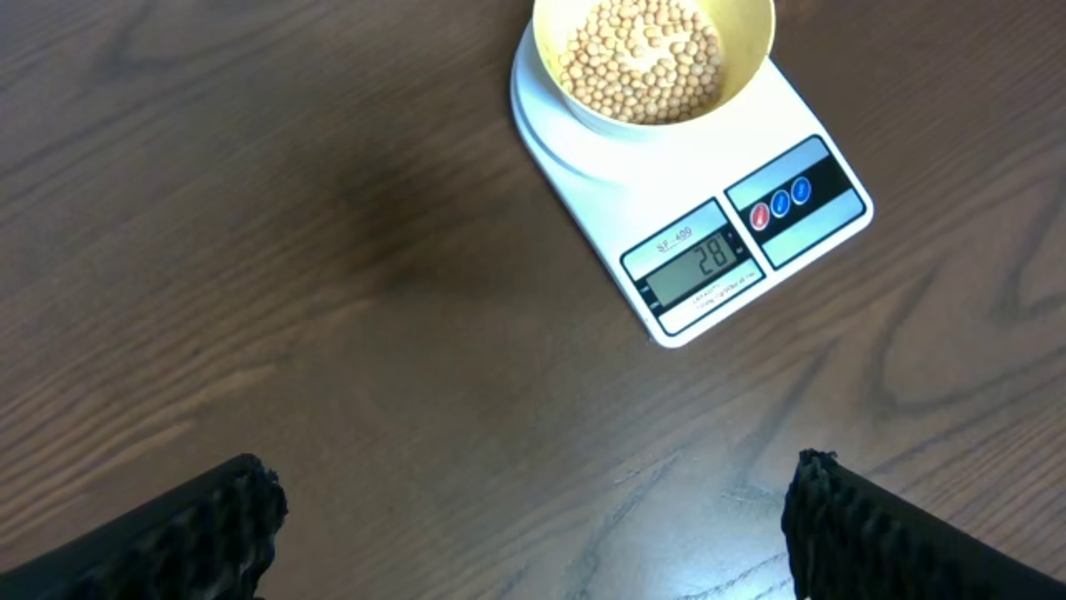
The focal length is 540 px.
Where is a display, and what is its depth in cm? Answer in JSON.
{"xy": [705, 260], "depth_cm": 31.0}
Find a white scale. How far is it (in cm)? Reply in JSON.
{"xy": [712, 210], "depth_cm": 31.2}
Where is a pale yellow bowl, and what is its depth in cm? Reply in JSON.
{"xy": [553, 27], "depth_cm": 29.3}
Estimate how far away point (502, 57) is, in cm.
35.8
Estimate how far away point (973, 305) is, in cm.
31.5
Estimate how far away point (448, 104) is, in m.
0.354
